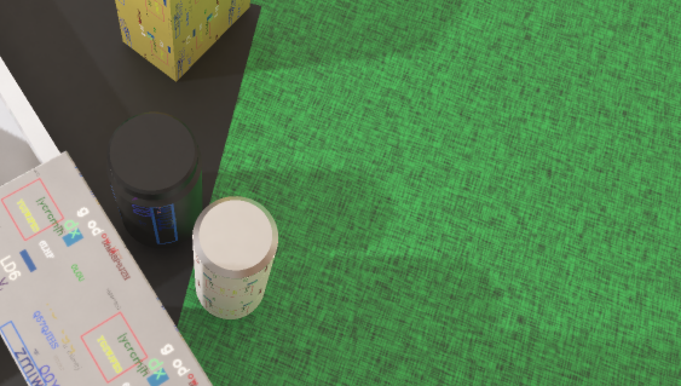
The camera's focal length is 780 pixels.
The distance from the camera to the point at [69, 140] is 0.62 m.
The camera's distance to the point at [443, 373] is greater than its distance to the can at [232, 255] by 0.13 m.
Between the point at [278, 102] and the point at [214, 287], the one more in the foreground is the point at [214, 287].
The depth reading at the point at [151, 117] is 0.51 m.
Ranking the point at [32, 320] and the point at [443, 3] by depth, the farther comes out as the point at [443, 3].
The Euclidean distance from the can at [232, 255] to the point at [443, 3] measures 0.37 m.
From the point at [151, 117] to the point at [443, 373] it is 0.29 m.
